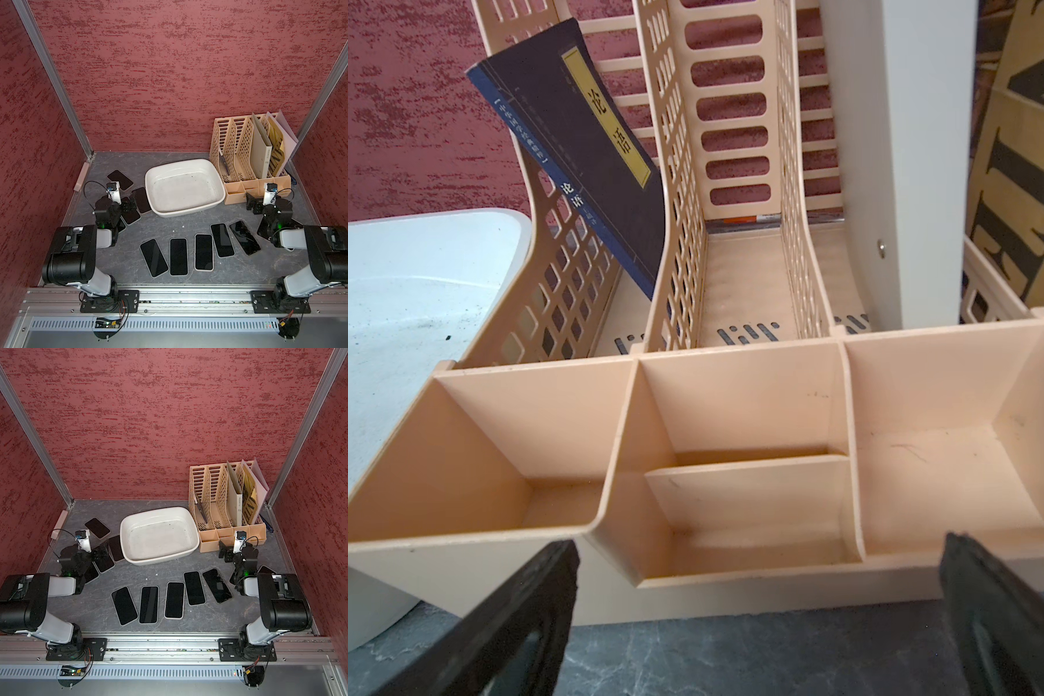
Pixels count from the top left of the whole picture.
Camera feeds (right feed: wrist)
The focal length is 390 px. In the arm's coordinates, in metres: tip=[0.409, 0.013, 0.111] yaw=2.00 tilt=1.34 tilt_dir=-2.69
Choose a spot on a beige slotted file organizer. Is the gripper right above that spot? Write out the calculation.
Beige slotted file organizer: at (745, 420)
Where the gripper would land: (776, 676)
Error right in the picture ~ -0.009 m
Error up in the picture ~ 0.079 m
Picture right, in the arm's axes = (cos(yaw), sin(yaw)) = (cos(2.00), sin(2.00)) = (-0.416, 0.909)
Picture up, in the arm's axes = (-sin(yaw), cos(yaw)) = (-0.909, -0.416)
Move = error right * picture right + error up * picture up = -0.009 * (-0.416, 0.909) + 0.079 * (-0.909, -0.416) = (-0.068, -0.041) m
Goal = tip + move = (0.409, 0.013) + (-0.068, -0.041) = (0.341, -0.028) m
Distance to move = sqrt((-0.068)**2 + (-0.041)**2) = 0.079 m
Lined up (within 0.02 m)? 0.079 >= 0.02, so no
